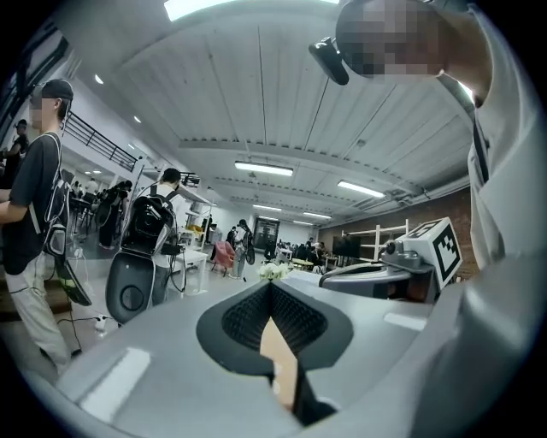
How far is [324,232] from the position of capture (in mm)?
4988

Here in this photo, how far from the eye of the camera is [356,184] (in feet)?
7.861

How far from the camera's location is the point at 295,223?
5068mm

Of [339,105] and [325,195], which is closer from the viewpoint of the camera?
[339,105]

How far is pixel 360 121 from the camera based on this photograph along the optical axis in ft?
4.377

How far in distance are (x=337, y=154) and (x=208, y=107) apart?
7.707 ft

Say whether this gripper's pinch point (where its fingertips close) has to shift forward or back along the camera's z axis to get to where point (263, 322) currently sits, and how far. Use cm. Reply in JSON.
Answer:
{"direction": "back", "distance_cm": 2.0}

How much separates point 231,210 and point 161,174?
338.5 cm

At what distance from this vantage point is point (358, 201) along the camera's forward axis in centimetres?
389.0

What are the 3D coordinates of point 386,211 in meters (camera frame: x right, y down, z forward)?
(3.789, -0.166, 3.381)

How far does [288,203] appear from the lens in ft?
15.924

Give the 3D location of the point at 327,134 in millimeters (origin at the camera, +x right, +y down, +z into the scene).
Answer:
(911, -1315, 1762)

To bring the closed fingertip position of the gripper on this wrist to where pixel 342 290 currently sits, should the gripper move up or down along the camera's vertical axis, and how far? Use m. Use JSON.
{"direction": "down", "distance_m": 0.029}

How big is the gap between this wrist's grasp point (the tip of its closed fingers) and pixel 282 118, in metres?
2.145

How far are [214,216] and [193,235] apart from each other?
5.776ft

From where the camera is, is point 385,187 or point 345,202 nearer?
point 385,187

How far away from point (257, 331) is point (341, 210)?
5.244 m

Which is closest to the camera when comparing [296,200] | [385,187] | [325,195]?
[385,187]

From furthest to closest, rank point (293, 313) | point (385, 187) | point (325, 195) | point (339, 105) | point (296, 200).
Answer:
point (296, 200)
point (325, 195)
point (385, 187)
point (339, 105)
point (293, 313)

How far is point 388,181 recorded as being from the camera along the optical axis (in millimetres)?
2192

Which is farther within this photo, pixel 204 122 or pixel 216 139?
pixel 216 139

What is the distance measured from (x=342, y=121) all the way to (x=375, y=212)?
3.746m

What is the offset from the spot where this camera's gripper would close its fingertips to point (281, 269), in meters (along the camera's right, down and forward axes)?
(0.045, 0.207, 0.492)

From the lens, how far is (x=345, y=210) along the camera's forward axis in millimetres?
4531

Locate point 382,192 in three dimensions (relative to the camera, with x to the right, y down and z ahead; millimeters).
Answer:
(2541, -545, 2373)

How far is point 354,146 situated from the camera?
6.061ft

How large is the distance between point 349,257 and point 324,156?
3528mm
